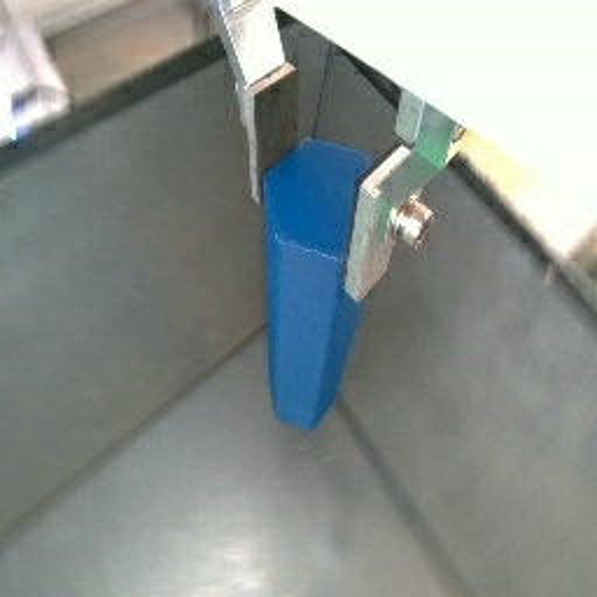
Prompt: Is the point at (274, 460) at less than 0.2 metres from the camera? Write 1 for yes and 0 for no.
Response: 0

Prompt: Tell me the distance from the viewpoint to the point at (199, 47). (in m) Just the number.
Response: 0.331

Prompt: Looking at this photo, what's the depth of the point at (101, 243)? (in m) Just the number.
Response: 0.323

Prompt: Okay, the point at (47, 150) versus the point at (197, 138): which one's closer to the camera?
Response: point at (47, 150)

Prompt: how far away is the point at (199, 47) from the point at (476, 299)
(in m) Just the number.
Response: 0.303

